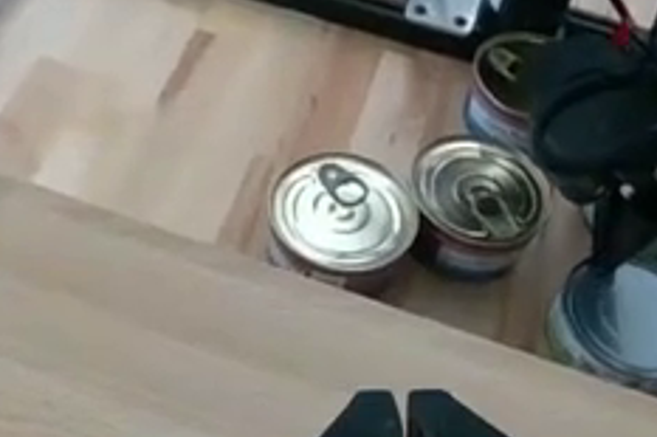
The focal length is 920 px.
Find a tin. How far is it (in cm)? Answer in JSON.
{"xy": [342, 204], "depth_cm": 51.9}
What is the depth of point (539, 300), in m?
0.556
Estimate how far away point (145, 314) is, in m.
0.343
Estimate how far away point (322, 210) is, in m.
0.515
